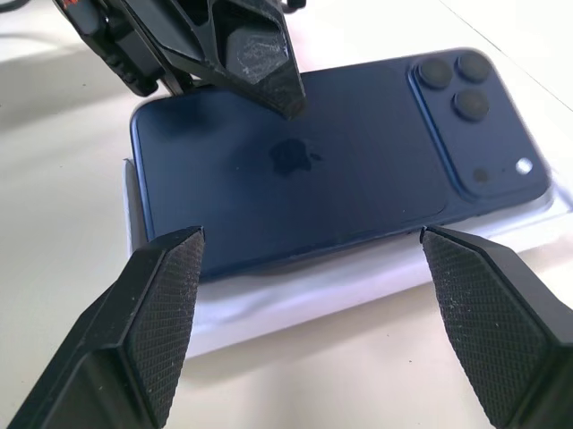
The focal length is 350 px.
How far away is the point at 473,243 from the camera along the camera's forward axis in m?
0.08

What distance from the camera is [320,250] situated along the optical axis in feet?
0.42

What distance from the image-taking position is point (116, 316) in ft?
0.20

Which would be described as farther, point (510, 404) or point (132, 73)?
point (132, 73)

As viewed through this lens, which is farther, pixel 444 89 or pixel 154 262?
pixel 444 89

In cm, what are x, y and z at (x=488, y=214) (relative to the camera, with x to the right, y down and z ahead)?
(9.1, 0.0, 15.4)

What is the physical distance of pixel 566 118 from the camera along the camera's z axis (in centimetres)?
22.9

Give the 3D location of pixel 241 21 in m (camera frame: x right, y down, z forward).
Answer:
(-0.012, -0.055, 0.101)

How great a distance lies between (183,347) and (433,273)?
0.222 feet

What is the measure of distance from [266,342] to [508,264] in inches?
3.85

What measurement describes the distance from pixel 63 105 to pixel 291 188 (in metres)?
0.19

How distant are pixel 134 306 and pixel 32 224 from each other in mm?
158

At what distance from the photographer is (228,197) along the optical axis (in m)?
0.13

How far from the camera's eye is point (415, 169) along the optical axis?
0.465 ft

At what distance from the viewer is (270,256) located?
127mm

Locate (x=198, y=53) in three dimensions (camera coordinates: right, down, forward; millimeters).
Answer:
(-23, -45, 98)

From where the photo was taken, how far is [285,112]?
0.361 feet

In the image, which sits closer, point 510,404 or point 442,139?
point 510,404

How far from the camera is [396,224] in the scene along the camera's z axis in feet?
0.44

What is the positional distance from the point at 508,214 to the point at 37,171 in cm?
24.8

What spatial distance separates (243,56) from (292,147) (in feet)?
0.15
